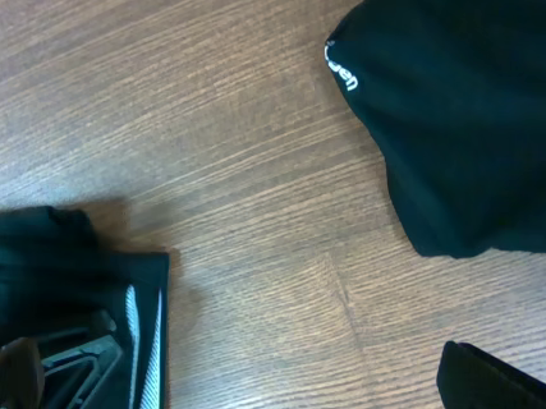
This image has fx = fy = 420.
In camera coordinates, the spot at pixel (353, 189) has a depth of 232 mm.
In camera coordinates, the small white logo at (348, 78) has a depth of 214 mm.
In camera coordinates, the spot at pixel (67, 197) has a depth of 259 mm.
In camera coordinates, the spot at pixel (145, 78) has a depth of 252 mm.
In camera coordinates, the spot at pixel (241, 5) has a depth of 244 mm.
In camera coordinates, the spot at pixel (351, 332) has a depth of 230 mm.
